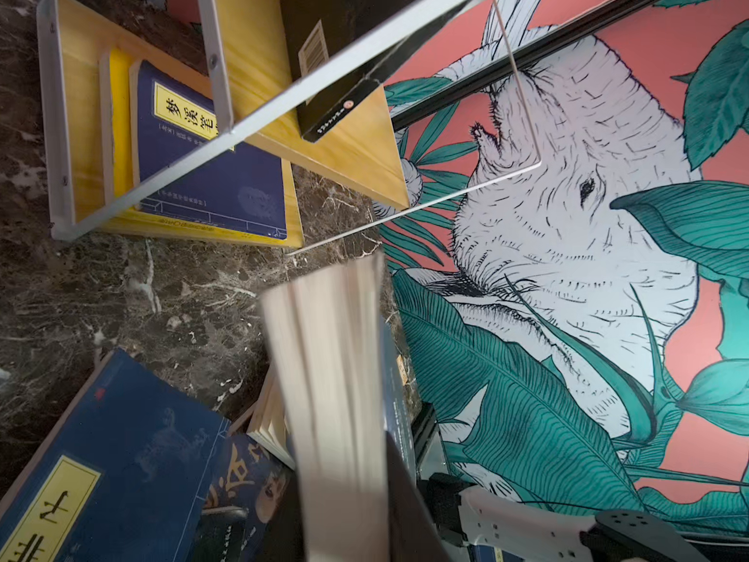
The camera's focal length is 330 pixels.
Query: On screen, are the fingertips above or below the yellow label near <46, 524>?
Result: above
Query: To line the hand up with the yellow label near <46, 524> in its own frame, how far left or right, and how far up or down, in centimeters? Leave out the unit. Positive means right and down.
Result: -18.2, 13.5
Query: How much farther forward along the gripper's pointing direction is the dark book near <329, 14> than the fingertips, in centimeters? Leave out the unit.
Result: 18.1
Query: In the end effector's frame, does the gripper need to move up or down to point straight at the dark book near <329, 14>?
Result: up
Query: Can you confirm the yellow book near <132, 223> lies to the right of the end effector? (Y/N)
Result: N
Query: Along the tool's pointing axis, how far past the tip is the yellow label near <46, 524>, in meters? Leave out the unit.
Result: 0.051
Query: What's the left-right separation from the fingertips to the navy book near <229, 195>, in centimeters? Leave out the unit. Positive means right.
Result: -12.5
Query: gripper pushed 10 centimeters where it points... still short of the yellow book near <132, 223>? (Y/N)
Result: Y
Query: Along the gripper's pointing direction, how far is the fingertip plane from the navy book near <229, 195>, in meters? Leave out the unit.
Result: 0.292
